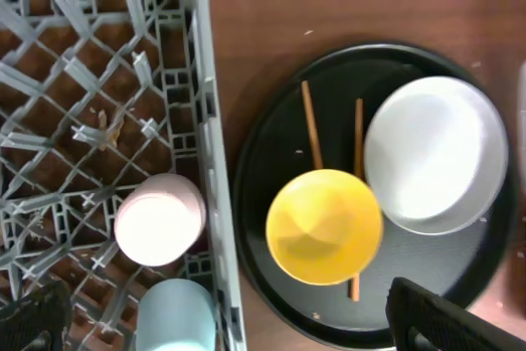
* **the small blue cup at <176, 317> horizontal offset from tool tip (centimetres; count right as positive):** -4.4
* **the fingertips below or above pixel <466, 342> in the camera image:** above
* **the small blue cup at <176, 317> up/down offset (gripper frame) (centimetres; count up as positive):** -14.0
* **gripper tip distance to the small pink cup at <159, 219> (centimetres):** 15.3
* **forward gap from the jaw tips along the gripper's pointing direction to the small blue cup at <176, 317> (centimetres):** 11.5
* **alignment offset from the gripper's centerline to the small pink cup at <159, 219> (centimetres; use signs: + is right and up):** -5.3, -5.8
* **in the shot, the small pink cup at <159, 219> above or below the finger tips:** above
